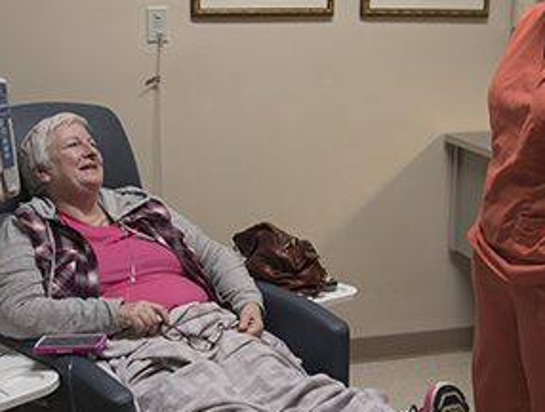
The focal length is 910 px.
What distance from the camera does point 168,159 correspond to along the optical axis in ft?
9.91

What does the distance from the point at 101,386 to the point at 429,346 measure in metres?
1.91

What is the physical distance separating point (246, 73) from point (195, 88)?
182mm

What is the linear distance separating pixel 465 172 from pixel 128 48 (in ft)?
4.16

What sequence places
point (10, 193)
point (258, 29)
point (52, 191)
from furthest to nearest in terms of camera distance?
point (258, 29) > point (52, 191) > point (10, 193)

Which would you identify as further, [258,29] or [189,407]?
[258,29]

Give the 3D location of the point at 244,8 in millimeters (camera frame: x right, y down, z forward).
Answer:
(-90, -637, 2963)

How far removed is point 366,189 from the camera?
3.25 meters

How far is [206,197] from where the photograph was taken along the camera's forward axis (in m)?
3.10

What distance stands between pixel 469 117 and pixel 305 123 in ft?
2.04

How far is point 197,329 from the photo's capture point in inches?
85.0

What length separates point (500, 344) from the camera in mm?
2117

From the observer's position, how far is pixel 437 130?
328cm

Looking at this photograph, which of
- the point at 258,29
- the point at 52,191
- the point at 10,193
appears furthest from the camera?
the point at 258,29

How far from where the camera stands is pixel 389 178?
3.27 meters

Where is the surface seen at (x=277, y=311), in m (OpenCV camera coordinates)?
(0.01, 0.27, 2.32)

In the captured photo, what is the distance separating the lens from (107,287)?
7.41ft

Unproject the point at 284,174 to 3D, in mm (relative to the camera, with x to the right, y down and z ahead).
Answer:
(42, -108, 3152)

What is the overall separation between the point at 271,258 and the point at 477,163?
1017mm

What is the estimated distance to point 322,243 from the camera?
325cm

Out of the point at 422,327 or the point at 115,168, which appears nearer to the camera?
the point at 115,168

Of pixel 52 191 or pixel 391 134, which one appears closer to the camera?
pixel 52 191

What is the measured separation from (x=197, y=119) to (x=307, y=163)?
1.40 feet
